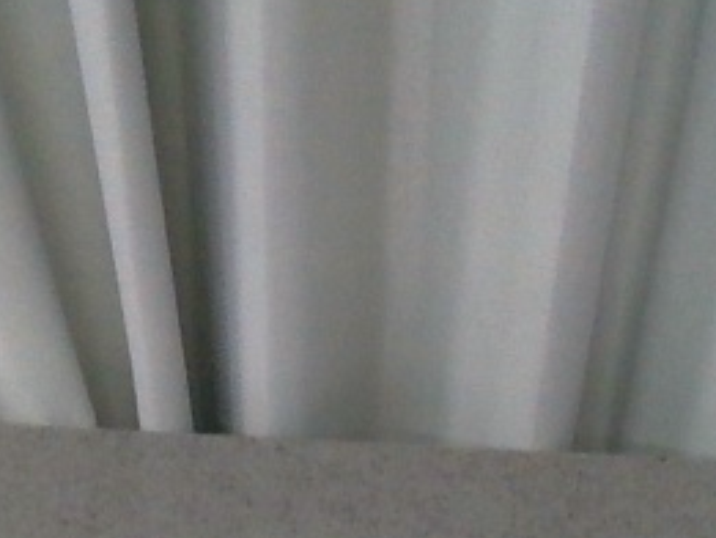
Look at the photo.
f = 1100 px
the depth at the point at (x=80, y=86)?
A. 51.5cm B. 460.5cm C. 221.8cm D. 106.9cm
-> A
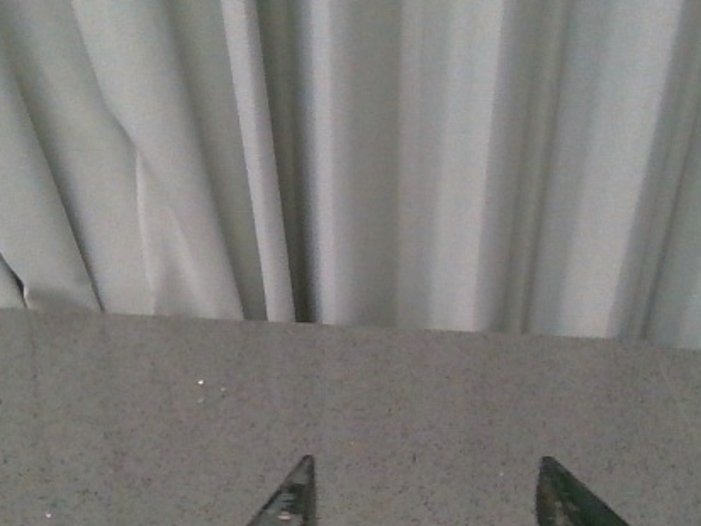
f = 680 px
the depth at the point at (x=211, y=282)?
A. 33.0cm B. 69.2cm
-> B
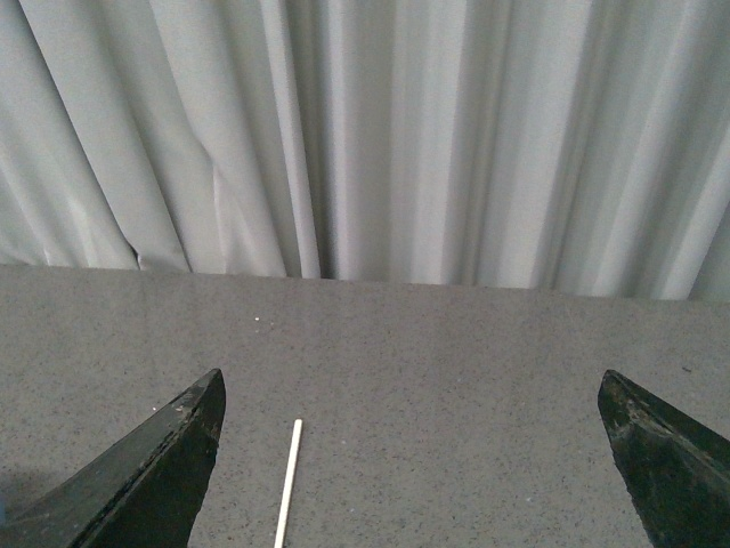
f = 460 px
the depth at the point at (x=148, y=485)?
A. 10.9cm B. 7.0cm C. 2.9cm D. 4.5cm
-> B
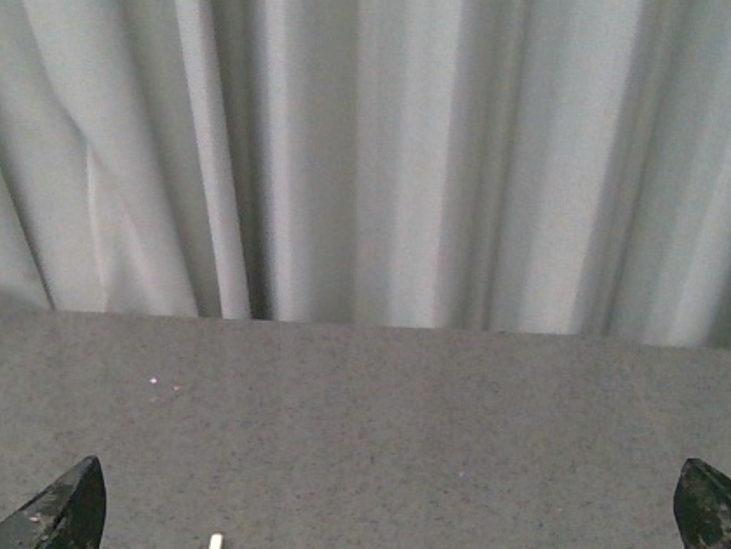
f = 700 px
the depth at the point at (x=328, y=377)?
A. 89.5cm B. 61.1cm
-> B
